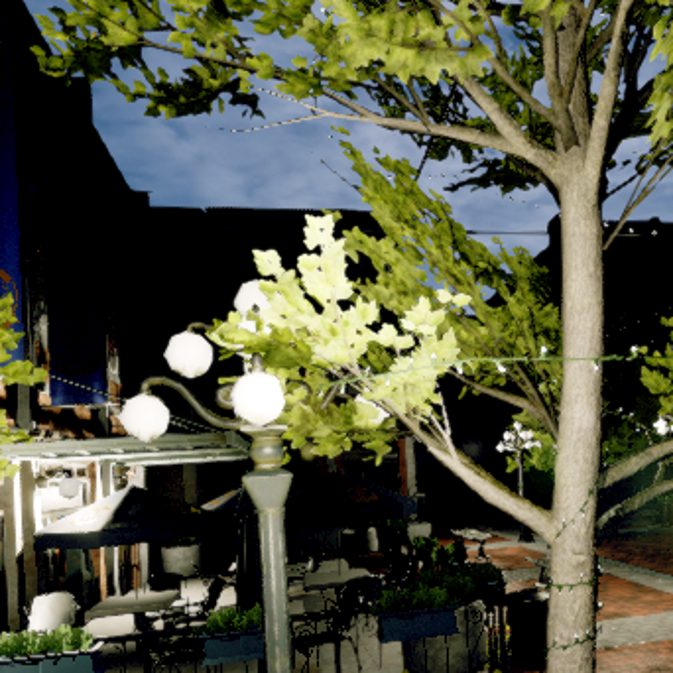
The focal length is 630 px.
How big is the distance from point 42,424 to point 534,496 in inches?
833

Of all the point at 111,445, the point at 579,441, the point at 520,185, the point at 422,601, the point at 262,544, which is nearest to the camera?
the point at 262,544

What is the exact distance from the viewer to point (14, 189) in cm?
770

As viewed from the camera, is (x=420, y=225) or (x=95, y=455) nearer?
(x=420, y=225)

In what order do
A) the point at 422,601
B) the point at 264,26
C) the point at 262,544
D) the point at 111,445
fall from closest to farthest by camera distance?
1. the point at 262,544
2. the point at 264,26
3. the point at 422,601
4. the point at 111,445

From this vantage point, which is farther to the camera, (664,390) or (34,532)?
(34,532)

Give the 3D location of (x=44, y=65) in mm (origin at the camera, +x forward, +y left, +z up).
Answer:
(4327, 1669, 1533)

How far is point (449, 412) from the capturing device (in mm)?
26771

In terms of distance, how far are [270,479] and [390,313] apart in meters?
21.7

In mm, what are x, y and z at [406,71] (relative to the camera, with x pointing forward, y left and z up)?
(3806, -429, 1448)

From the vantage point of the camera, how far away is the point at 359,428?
351cm

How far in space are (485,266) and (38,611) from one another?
7578mm

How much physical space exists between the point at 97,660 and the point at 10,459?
350 cm

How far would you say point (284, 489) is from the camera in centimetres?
344

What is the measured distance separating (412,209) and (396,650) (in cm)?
643

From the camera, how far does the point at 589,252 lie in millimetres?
3823

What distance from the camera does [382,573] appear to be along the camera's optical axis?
11.8m

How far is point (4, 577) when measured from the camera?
914 cm

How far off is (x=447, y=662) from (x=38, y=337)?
822cm

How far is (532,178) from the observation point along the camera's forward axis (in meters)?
5.12

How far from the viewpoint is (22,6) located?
430 inches

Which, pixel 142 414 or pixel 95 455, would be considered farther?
pixel 95 455

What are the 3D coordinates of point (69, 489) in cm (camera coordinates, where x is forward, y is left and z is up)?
(974, 387, -234)
